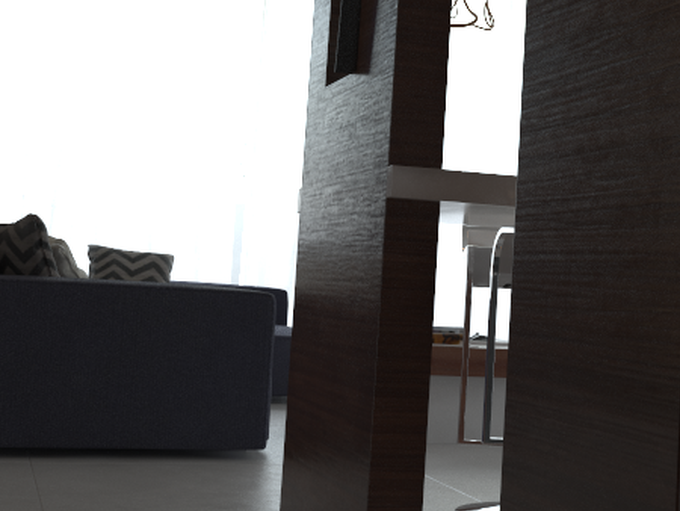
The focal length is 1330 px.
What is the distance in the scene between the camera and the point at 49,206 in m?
7.18

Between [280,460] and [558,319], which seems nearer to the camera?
[558,319]

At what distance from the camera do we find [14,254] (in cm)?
409

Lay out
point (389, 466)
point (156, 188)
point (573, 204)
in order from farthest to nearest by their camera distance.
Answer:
point (156, 188) → point (389, 466) → point (573, 204)

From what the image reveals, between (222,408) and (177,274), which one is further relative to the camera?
(177,274)

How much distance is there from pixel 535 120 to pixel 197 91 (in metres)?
5.74

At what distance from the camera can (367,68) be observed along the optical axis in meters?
2.70

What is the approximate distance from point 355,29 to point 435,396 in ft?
7.07

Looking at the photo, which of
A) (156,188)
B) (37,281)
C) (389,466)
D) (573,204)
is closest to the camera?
(573,204)

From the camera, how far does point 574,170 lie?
5.52 feet

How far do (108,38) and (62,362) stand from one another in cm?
372

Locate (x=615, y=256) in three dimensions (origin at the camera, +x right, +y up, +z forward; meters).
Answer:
(0.32, 0.00, 1.56)

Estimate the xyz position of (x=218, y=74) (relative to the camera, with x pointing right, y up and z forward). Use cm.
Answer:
(-67, 100, 742)

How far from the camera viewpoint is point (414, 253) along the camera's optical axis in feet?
8.28

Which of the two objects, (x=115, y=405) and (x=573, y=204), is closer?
(x=573, y=204)

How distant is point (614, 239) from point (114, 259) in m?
5.21

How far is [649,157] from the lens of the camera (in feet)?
4.88

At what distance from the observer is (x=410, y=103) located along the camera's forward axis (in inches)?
99.3

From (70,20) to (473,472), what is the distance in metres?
4.17

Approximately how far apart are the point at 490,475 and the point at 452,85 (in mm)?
4121

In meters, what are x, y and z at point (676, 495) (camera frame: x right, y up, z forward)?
(0.35, -0.25, 1.39)

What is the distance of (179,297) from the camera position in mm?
4014

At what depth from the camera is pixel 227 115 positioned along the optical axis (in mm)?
7454
